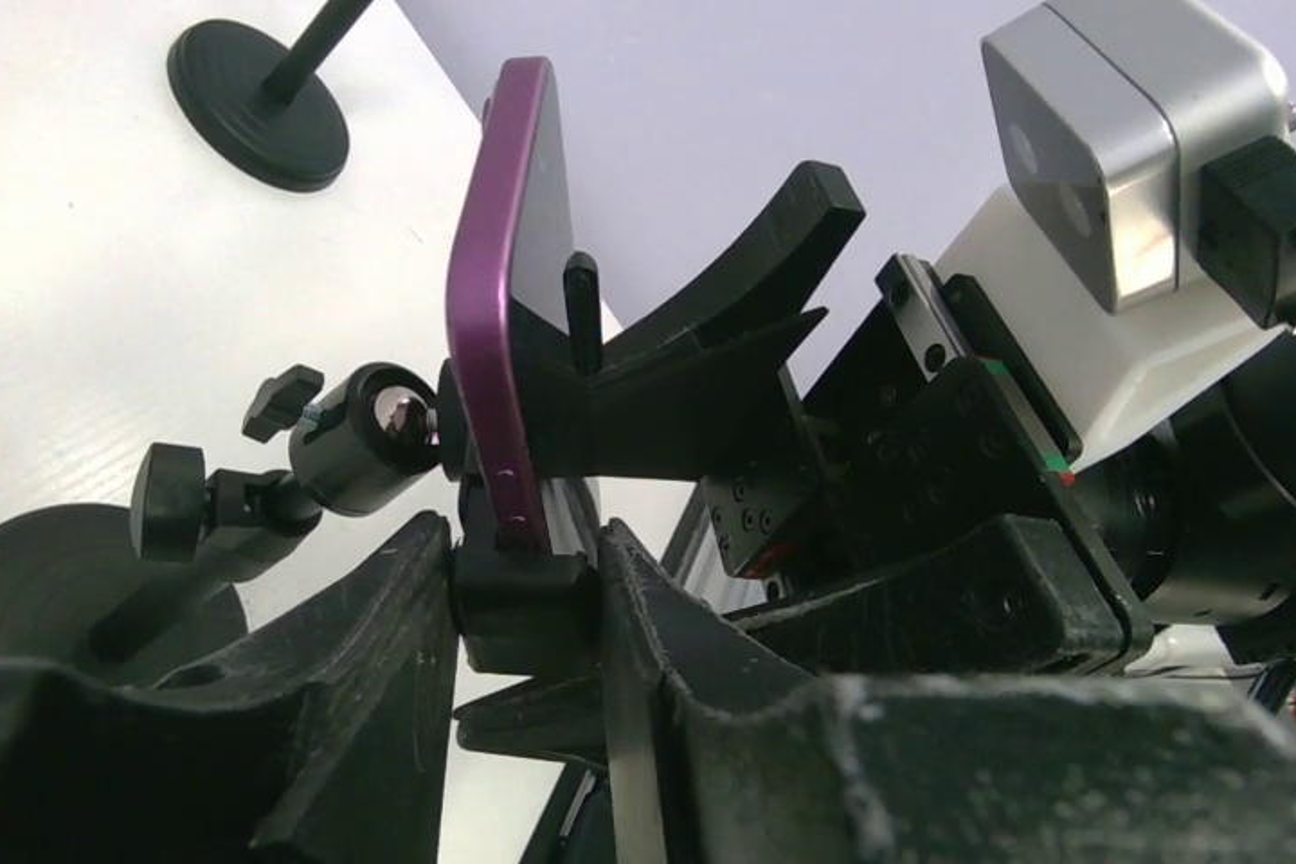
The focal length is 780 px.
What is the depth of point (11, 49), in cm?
36.9
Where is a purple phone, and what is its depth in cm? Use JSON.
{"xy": [512, 247], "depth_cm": 10.4}
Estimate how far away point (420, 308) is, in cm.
51.5
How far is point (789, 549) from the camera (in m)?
0.209
